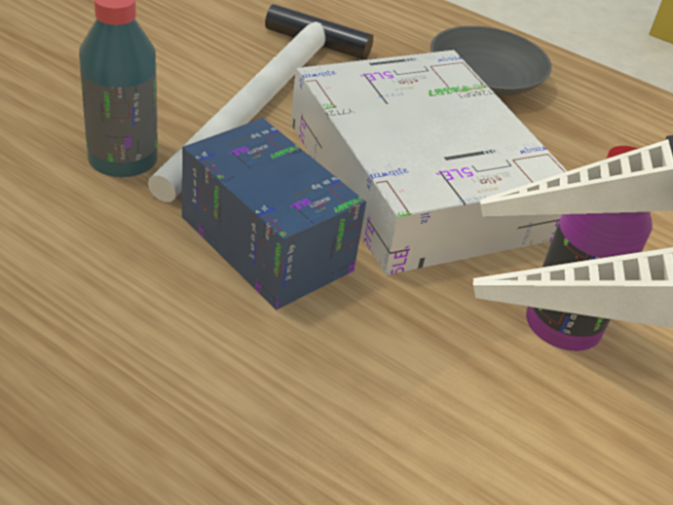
From the viewpoint of this photo, the point at (117, 15) is 64.5 centimetres away.
The z-distance from the camera to the bowl located at (497, 57) is 93.2 centimetres.
The distance from the bottle located at (119, 89) to the bowl located at (497, 57) is 42.8 centimetres.
